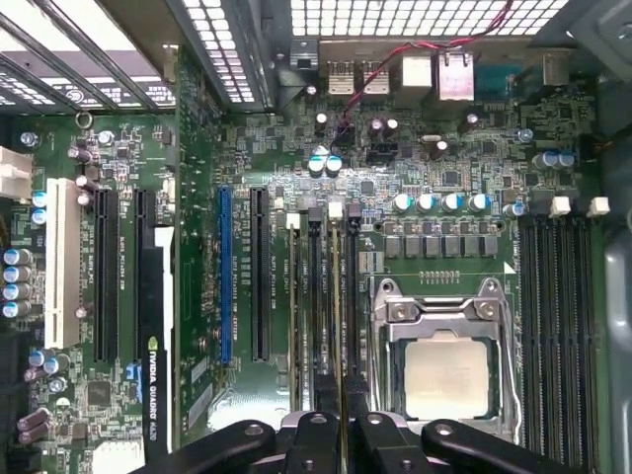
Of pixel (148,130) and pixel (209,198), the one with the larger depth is pixel (148,130).
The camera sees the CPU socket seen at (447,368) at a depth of 0.20 m.
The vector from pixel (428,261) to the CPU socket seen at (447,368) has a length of 0.06 m.
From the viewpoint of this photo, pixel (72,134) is 0.21 m away.
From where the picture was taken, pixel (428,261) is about 0.21 m away.
